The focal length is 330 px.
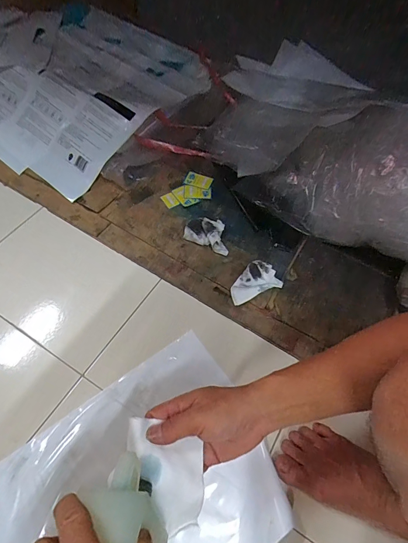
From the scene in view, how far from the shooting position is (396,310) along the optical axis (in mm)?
574

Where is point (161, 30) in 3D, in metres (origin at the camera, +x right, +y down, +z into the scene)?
(-0.148, -0.829, 1.130)

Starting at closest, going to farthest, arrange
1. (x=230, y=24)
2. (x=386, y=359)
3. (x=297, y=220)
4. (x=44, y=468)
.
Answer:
1. (x=386, y=359)
2. (x=44, y=468)
3. (x=297, y=220)
4. (x=230, y=24)

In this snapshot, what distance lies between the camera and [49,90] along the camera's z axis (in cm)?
80.2

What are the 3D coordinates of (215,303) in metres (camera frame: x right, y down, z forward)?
(0.021, 0.058, 0.601)

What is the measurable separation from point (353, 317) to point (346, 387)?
0.285 meters

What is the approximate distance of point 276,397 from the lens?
0.334 metres

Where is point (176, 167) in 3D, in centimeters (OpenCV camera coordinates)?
(-6.3, -24.4, 76.8)

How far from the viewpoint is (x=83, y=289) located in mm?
613

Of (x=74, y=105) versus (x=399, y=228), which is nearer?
(x=399, y=228)

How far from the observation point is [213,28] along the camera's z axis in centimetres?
91.4

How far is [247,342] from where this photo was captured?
1.863 feet

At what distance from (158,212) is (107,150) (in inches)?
7.37

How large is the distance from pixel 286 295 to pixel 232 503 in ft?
1.105

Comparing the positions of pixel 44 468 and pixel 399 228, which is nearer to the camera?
pixel 44 468

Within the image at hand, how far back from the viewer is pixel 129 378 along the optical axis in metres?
0.524

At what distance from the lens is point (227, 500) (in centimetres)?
45.0

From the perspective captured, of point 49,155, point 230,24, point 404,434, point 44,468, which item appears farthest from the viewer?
point 230,24

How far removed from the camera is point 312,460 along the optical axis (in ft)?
1.520

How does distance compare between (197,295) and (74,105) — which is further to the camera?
(74,105)

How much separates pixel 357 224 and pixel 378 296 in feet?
0.445

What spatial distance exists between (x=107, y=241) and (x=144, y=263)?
97 mm

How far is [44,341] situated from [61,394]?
0.096 m
